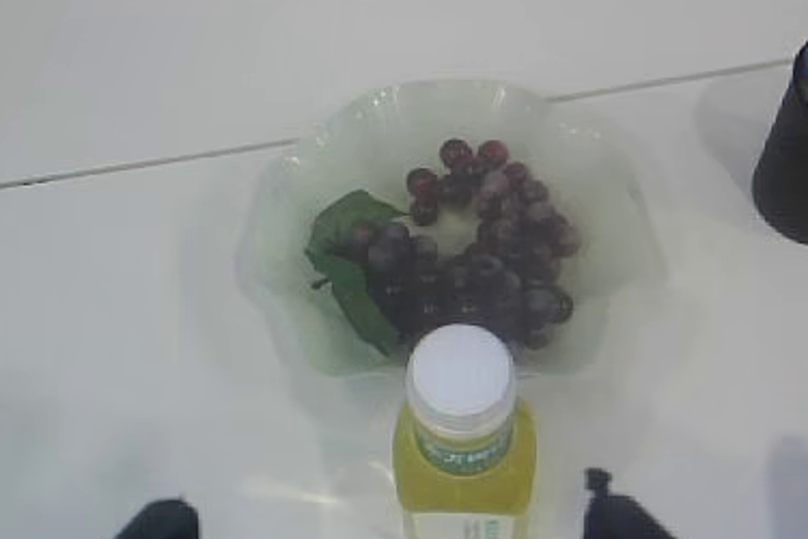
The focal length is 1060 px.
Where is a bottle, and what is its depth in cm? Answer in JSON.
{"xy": [466, 436], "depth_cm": 39.4}
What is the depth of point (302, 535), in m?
0.574
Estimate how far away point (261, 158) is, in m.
0.706
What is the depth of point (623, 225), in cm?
59.8
